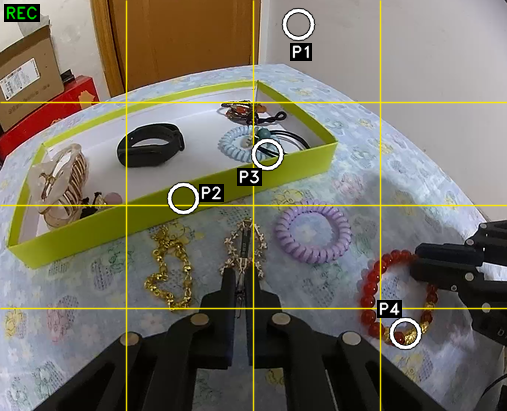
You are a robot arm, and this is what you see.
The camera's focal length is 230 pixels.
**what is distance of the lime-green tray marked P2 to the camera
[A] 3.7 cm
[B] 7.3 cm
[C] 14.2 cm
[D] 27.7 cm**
[C] 14.2 cm

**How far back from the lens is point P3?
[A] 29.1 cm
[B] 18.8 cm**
[B] 18.8 cm

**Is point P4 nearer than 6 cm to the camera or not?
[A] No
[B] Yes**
[A] No

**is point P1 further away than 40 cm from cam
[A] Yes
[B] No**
[A] Yes

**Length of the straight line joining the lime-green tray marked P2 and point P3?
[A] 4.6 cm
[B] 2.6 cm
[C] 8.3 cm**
[C] 8.3 cm

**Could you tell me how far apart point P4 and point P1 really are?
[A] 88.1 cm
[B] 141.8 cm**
[B] 141.8 cm

